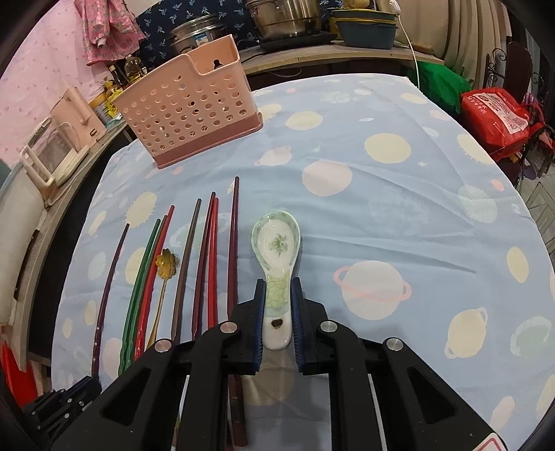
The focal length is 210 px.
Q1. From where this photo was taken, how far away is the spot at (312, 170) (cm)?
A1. 20.2

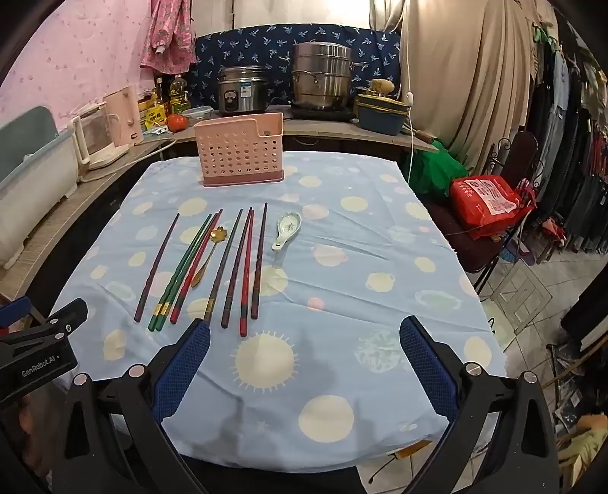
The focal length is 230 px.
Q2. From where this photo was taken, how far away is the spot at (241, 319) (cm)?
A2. 25.2

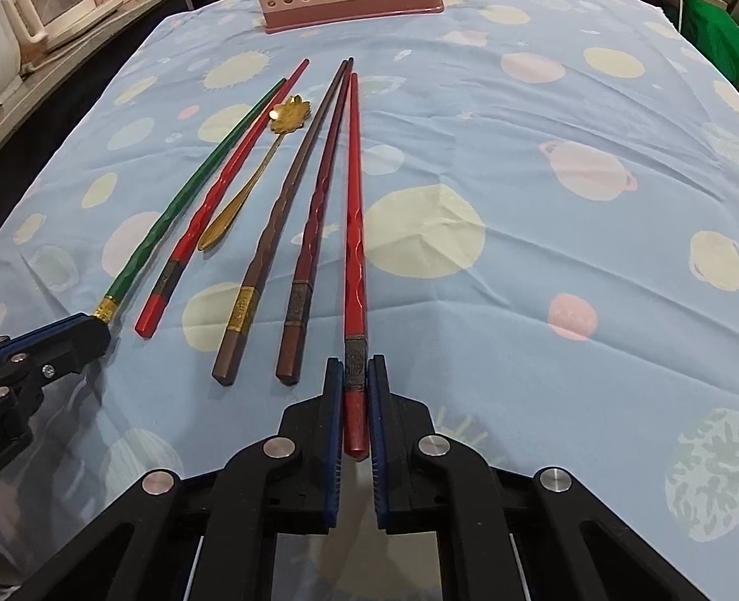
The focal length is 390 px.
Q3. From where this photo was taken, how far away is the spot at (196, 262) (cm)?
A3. 17.3

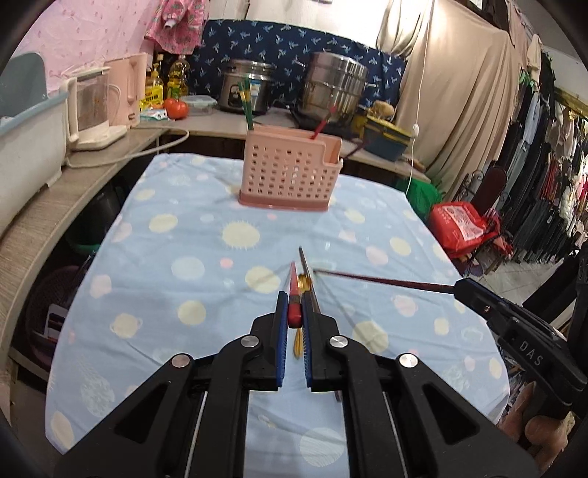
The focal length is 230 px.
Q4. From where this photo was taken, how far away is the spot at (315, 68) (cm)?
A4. 74.6

